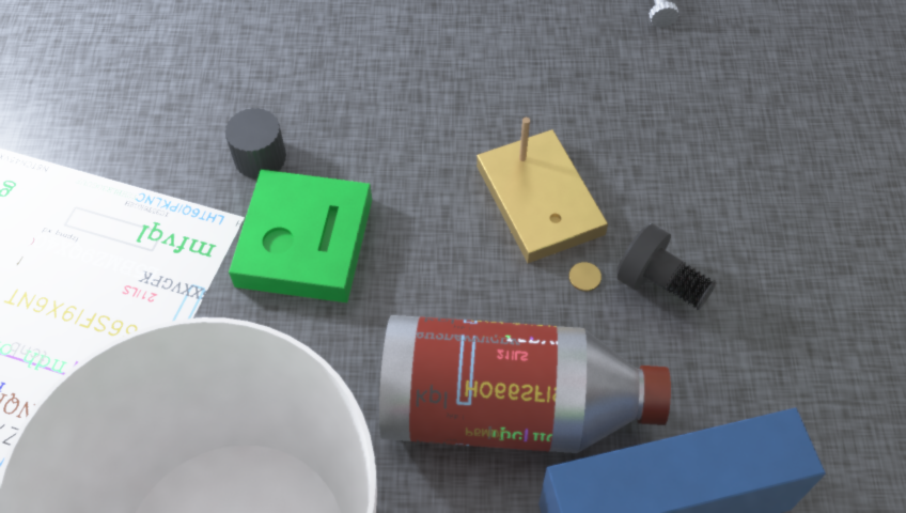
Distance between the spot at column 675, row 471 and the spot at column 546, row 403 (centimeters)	6.8cm
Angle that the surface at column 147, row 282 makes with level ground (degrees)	0 deg
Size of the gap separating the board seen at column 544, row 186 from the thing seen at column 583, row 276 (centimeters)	1.2cm
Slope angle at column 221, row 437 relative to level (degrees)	71 deg
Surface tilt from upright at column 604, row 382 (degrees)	54 deg
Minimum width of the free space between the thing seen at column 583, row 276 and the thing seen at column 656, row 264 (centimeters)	1.1cm
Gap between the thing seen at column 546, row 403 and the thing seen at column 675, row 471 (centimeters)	1.3cm
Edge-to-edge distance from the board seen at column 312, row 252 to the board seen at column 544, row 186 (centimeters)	6.9cm
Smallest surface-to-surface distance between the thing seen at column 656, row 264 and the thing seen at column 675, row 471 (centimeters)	8.0cm
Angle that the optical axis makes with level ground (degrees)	59 deg
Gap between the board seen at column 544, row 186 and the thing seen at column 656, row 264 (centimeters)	2.3cm
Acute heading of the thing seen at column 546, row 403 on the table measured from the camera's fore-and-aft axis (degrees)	85 deg
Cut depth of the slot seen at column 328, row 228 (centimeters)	0.5cm
